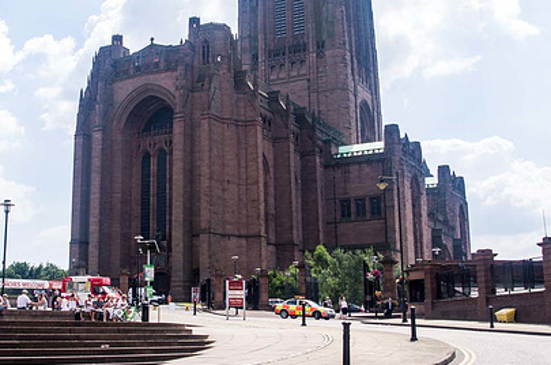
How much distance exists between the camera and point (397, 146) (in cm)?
7868

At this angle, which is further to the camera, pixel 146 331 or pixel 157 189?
pixel 157 189

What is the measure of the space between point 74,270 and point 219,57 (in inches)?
907

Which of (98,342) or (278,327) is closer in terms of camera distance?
(98,342)

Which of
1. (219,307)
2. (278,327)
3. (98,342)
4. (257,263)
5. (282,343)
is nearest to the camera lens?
(98,342)

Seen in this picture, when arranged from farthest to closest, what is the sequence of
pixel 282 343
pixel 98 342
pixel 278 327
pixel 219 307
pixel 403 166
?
pixel 403 166 > pixel 219 307 > pixel 278 327 > pixel 282 343 > pixel 98 342

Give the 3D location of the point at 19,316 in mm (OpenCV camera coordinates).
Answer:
(-8402, 4413, 24409)

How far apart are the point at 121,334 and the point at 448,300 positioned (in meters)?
23.1

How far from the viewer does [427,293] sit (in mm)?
39451

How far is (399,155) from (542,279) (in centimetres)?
4632

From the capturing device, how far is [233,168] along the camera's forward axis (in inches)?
2595

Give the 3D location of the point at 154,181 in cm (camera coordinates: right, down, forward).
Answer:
(-1120, -6, 6931)

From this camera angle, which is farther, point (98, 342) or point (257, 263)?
point (257, 263)

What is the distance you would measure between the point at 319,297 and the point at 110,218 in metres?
20.8

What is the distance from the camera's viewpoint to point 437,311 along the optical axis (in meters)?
38.8

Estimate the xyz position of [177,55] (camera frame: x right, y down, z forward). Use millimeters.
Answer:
(-8884, -11551, 67839)

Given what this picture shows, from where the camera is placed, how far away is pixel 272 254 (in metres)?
71.9

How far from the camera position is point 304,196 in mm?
78718

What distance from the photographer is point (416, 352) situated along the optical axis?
17683 mm

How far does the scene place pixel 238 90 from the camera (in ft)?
222

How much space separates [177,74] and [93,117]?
10268 mm

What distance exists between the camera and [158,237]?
6750 centimetres

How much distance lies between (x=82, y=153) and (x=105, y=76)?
758 cm
